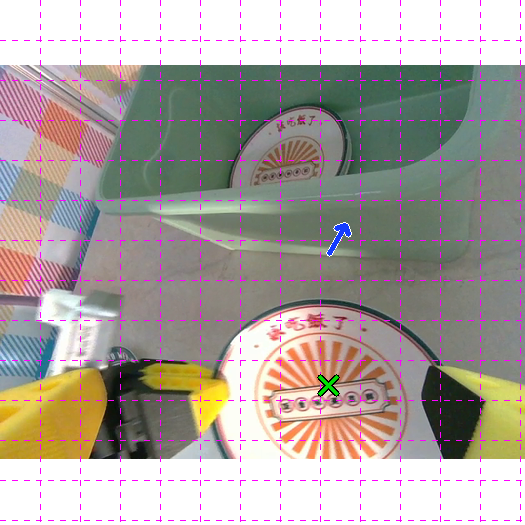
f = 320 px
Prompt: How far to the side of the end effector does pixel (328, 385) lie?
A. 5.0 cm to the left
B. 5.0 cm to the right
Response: B

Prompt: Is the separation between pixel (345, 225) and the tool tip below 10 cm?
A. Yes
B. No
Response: B

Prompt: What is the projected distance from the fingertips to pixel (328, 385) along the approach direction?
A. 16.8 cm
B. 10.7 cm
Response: B

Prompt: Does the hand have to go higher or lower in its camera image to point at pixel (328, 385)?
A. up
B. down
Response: B

